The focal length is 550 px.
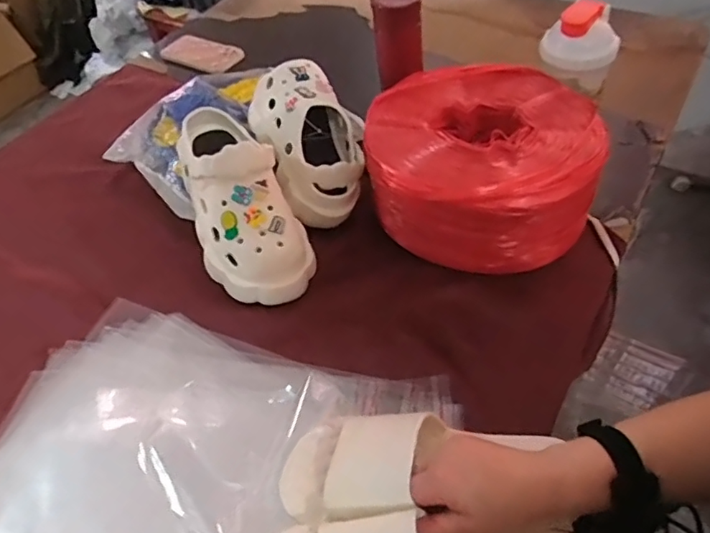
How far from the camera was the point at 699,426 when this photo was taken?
0.43 meters

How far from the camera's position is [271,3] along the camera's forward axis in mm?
1346

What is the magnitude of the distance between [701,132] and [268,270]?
184.2cm

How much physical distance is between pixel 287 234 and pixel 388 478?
32.5 cm

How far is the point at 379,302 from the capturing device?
2.190 ft

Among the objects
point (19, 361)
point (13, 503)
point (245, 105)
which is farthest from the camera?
point (245, 105)

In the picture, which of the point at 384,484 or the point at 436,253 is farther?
the point at 436,253

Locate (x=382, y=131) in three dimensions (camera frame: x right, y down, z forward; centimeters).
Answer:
(3.6, -16.8, 67.8)

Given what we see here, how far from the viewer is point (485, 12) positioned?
1.17 m

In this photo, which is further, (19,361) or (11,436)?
(19,361)

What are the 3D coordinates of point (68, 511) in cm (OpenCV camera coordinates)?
(-27.9, 23.9, 54.9)

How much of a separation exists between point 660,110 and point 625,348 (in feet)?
2.17

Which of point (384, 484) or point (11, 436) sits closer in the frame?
point (384, 484)

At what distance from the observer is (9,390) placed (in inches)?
27.42

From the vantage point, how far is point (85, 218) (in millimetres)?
856

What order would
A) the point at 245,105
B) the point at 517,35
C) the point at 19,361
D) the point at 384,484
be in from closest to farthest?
the point at 384,484
the point at 19,361
the point at 245,105
the point at 517,35

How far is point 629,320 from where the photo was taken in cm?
153.6

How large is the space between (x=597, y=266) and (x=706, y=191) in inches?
59.25

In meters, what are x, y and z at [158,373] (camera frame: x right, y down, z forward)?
(-0.224, 0.122, 0.636)

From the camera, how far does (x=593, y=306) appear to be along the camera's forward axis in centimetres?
66.7

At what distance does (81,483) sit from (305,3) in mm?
1139

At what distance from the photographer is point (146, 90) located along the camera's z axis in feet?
3.56

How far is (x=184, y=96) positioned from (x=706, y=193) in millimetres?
1762
